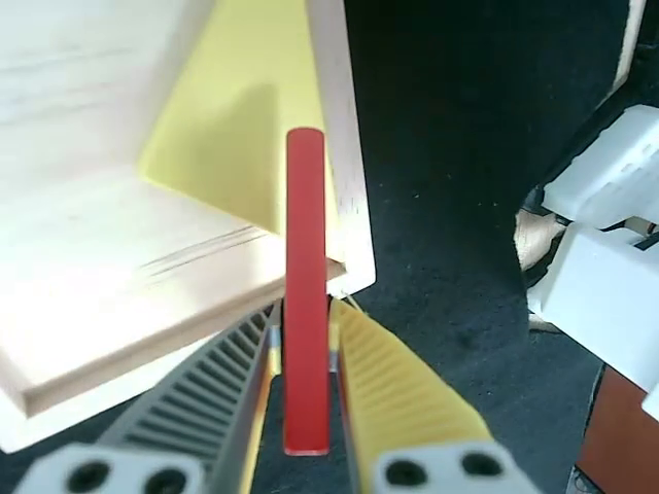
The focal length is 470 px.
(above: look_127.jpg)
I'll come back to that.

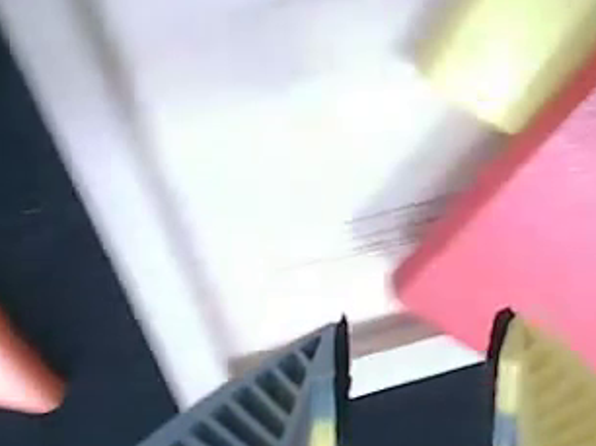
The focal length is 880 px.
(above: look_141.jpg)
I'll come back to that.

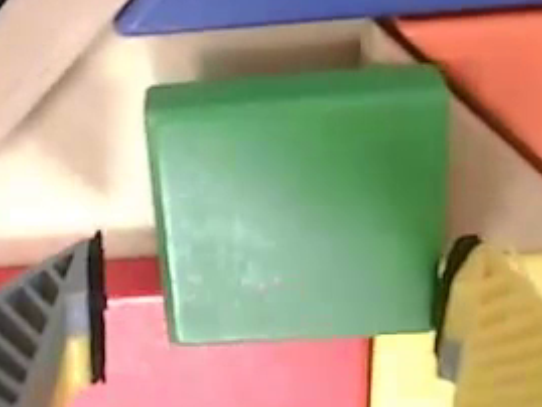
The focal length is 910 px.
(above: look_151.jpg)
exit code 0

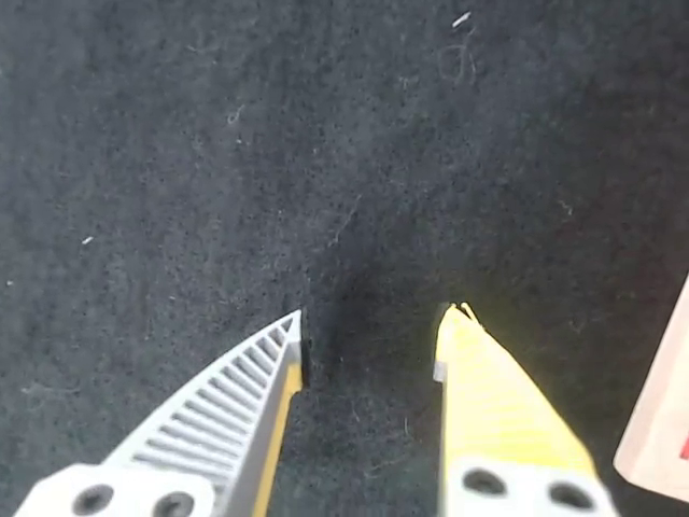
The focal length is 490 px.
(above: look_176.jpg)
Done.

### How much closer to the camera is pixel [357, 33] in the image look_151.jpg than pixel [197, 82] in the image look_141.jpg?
4.3 cm

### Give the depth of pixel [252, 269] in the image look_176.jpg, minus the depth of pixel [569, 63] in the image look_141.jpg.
-2.4 cm

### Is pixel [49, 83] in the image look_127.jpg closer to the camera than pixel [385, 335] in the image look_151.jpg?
yes

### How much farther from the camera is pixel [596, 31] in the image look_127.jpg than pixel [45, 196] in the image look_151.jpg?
4.2 cm

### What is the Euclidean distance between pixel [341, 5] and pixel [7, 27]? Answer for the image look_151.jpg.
~4.1 cm

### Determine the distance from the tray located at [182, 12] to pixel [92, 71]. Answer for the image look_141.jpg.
~1.9 cm

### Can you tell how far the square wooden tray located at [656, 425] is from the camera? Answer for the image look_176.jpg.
~12.6 cm

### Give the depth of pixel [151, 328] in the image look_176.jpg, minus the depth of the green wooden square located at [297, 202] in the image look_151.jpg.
2.5 cm

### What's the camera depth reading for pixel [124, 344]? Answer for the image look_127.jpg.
~14.5 cm

